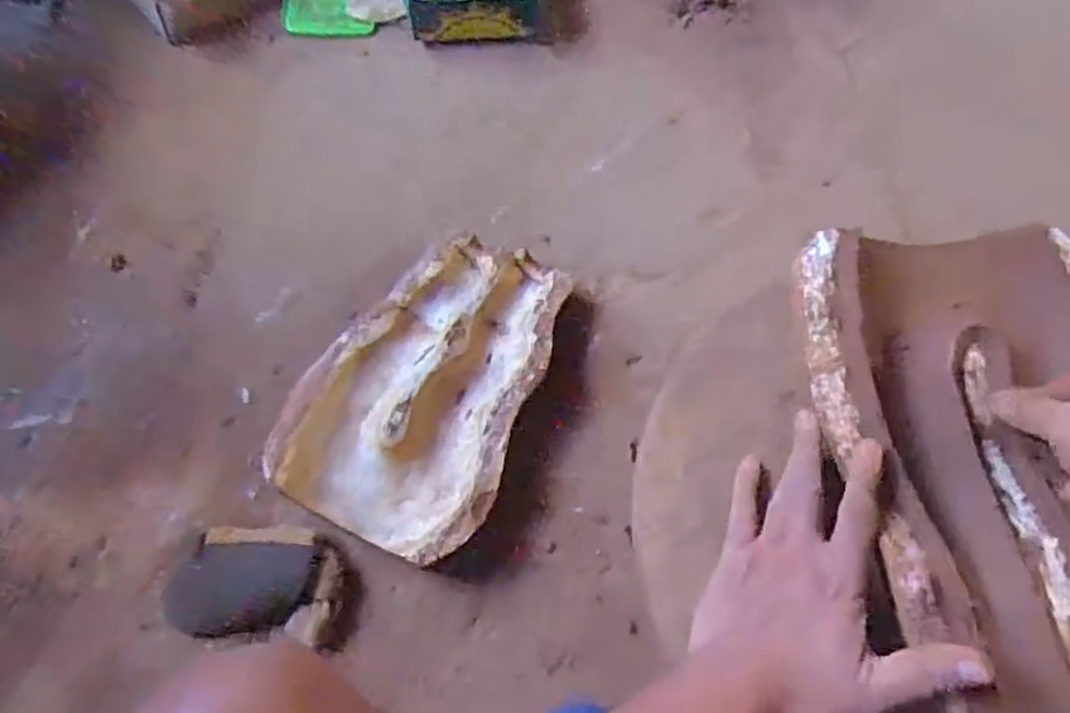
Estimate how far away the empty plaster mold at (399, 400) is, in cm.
75.9
